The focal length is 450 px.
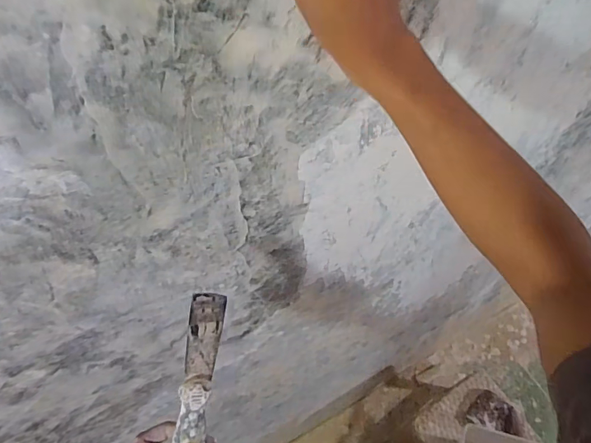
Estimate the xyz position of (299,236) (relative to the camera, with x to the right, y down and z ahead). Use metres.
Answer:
(0.008, 0.020, 0.633)

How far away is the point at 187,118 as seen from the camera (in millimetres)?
411

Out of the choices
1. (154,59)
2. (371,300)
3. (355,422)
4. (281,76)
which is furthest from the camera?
(355,422)

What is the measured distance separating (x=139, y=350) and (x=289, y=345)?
328 millimetres

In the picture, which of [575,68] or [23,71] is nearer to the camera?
[23,71]

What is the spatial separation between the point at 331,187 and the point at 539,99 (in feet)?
1.237

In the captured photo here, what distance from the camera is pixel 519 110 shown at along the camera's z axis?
650 millimetres

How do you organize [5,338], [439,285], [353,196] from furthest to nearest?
[439,285] > [353,196] > [5,338]

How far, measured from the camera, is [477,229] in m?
0.352

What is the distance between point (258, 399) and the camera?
1074mm

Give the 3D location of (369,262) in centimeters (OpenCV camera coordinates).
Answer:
(14.0, 7.4, 82.0)

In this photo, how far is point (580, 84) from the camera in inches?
26.63

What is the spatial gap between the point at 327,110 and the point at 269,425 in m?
1.040

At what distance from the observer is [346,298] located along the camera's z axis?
0.894m

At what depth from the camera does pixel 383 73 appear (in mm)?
306

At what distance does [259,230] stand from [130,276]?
15.7cm

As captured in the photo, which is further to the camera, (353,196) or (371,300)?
(371,300)

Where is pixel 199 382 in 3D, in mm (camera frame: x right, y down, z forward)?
(-94, 161, 473)

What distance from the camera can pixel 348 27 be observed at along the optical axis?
0.925 ft

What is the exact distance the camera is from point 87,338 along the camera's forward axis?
1.963ft

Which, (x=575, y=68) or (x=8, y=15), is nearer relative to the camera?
(x=8, y=15)

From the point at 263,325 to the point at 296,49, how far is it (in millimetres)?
526

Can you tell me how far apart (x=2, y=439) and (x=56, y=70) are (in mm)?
588
